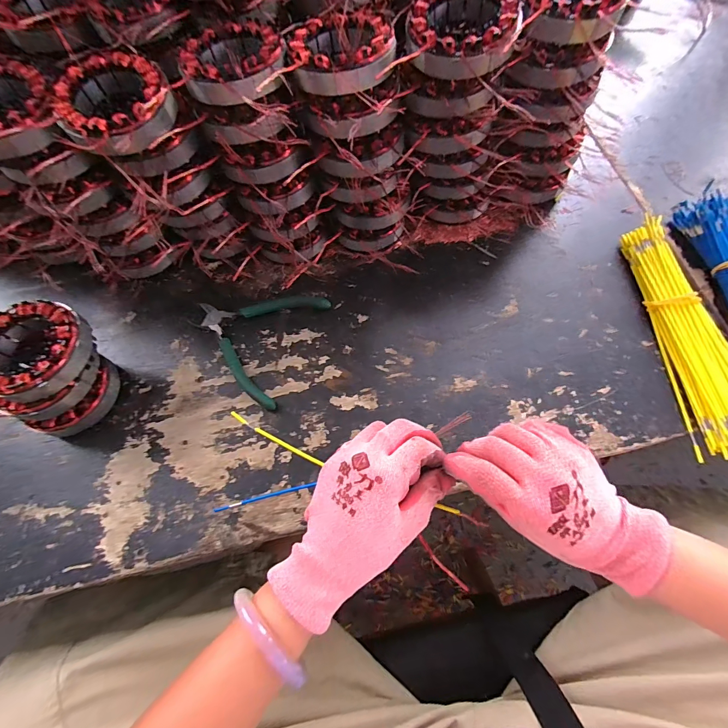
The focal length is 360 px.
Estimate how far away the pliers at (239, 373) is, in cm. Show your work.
Edges: (199, 306), (331, 306)
Physical size parallel to the image plane ≈ 14.3 cm
Apparent size = 331 − 199 = 132 px
Depth = focal length × physical size / apparent size = 360 × 14.3 / 132 = 39.0 cm
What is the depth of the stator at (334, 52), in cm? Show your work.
Edges: (286, 49), (396, 49)
Physical size parallel to the image plane ≈ 8.9 cm
Apparent size = 396 − 286 = 110 px
Depth = focal length × physical size / apparent size = 360 × 8.9 / 110 = 29.1 cm
